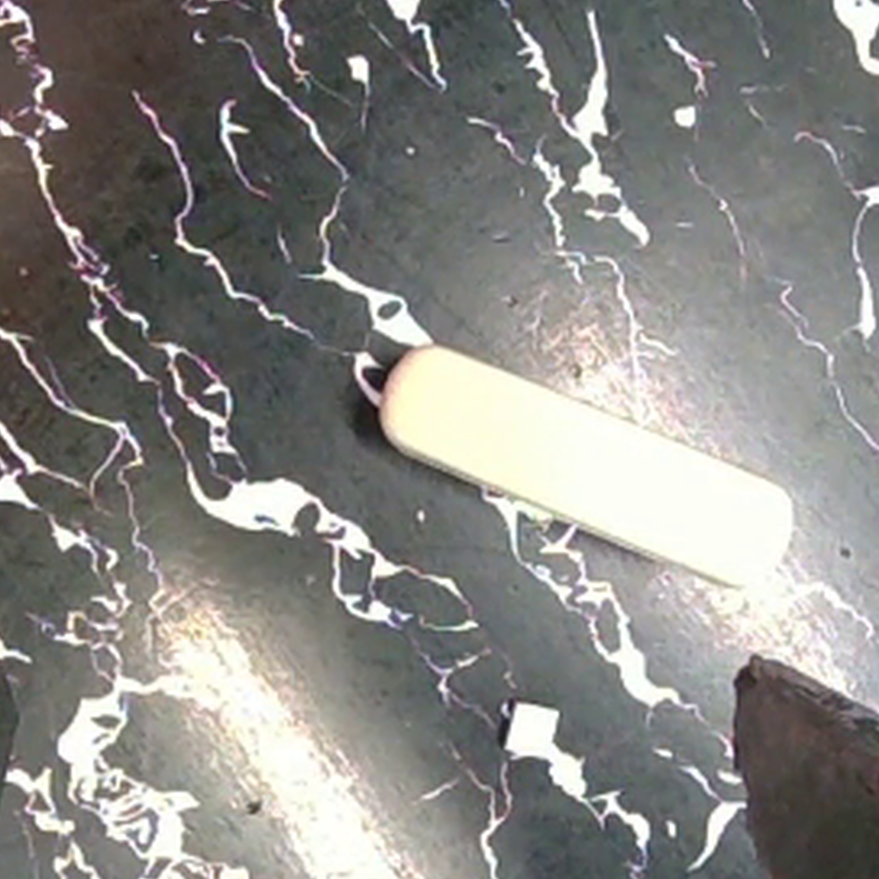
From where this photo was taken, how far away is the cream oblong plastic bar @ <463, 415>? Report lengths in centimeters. 31.0
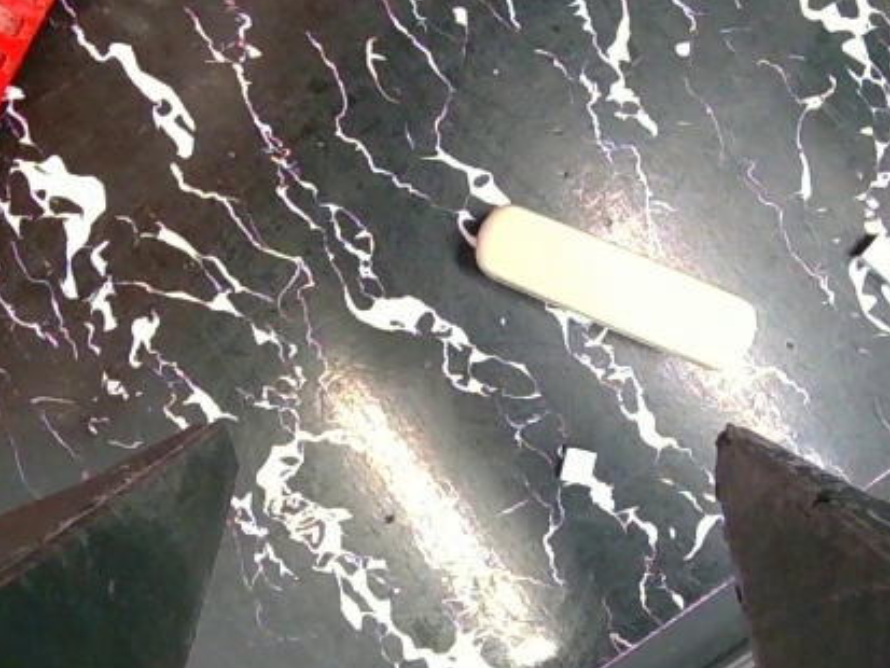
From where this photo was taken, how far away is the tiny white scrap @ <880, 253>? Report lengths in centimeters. 34.6
